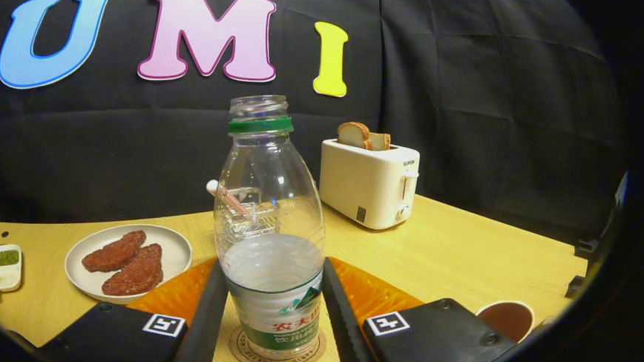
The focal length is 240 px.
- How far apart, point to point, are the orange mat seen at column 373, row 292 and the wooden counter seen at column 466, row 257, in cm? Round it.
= 35
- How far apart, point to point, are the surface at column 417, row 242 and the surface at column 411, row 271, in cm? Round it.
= 10
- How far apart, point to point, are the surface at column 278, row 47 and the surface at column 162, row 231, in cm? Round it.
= 57
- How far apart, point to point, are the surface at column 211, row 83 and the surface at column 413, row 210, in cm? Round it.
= 57
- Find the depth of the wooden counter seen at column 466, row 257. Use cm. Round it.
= 35
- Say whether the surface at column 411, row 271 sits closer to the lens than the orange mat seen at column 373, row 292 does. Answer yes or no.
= No
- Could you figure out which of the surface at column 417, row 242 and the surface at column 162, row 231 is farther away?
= surface at column 417, row 242
